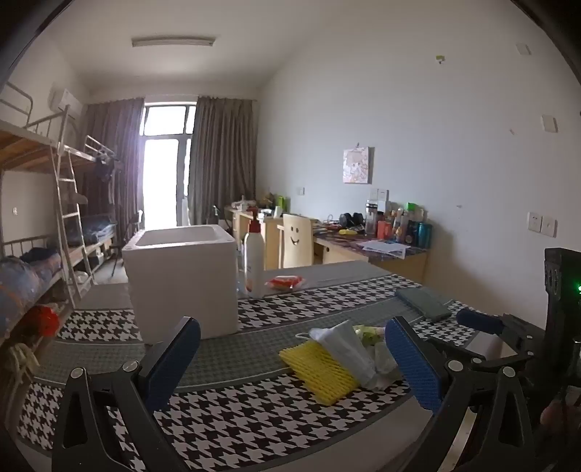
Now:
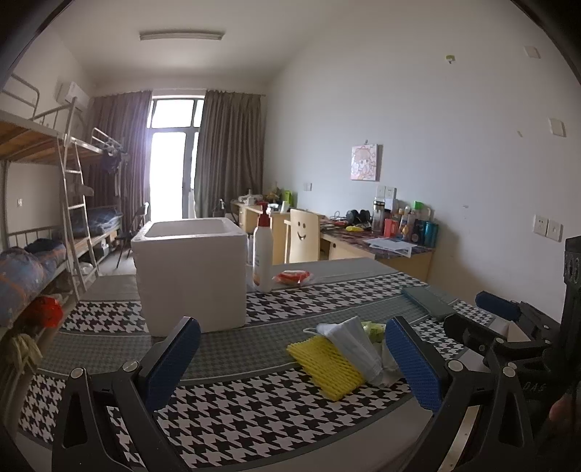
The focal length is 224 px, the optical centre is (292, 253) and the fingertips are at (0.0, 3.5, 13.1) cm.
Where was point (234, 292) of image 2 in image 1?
[226, 299]
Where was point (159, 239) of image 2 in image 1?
[150, 248]
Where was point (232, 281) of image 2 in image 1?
[223, 287]
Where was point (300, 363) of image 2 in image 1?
[293, 368]
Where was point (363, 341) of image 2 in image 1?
[356, 345]
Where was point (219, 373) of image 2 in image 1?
[211, 379]
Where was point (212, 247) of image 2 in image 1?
[203, 254]
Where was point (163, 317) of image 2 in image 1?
[156, 325]
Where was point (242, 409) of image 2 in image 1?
[234, 415]
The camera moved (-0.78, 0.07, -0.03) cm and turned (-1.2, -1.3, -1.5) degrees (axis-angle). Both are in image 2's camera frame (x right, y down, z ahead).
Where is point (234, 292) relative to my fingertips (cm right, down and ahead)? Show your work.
In image 1: (226, 299)
Lens distortion: small
Corrected for the turn = (226, 299) rotated by (1.2, 1.3, 1.5) degrees = (231, 292)
Shift in x = 231 - 234 = -3 px, too small to triangulate
Depth ≈ 33.0 cm
Right of the camera ≈ -8.8 cm
Down from the camera ≈ 6.1 cm
Offset = (right, down, depth) - fingertips = (-8.8, 6.1, 33.0) - (0.0, 3.5, 13.1) = (-8.8, 2.6, 19.9) cm
Is that point where the fingertips would close? no
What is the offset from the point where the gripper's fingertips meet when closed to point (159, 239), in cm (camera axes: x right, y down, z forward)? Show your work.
In image 1: (150, 248)
Lens distortion: too large to triangulate
Depth ≈ 25.7 cm
Right of the camera ≈ -17.4 cm
Down from the camera ≈ -1.7 cm
Offset = (right, down, depth) - fingertips = (-17.4, -1.7, 25.7) - (0.0, 3.5, 13.1) = (-17.4, -5.2, 12.6) cm
Is that point where the fingertips would close? no
